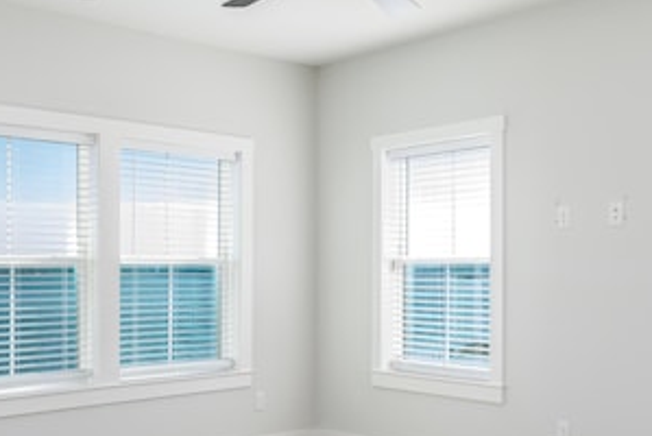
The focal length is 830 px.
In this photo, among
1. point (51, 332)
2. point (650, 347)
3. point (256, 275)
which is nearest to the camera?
point (650, 347)

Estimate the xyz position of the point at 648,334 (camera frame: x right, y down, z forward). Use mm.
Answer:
(1670, 605, 4176)

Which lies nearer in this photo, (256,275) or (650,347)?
(650,347)

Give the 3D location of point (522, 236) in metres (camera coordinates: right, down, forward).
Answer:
(1.16, 0.11, 4.84)

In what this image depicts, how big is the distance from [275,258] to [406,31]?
72.3 inches

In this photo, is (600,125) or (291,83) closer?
(600,125)

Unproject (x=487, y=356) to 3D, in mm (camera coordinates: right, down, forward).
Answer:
(1010, 868, 5073)

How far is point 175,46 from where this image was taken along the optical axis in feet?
18.0

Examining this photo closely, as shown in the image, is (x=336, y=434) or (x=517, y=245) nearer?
(x=517, y=245)

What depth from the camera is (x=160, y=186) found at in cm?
545

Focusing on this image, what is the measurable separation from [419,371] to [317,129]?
200 cm

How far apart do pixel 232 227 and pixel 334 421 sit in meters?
1.61

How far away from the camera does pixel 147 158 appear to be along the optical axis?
5390mm

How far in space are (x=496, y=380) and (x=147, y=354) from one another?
2.23 m

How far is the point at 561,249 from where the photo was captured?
15.2ft

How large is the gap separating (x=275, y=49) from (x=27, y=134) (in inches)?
70.0

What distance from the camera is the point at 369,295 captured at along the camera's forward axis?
579cm

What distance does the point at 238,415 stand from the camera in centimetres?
567

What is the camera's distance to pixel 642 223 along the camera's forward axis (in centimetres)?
425

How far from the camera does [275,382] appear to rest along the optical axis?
19.4 feet

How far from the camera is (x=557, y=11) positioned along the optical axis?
4.71 metres

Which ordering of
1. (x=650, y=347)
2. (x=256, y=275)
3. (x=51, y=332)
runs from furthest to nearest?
(x=256, y=275) > (x=51, y=332) > (x=650, y=347)

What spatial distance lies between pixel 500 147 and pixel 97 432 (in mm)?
2979
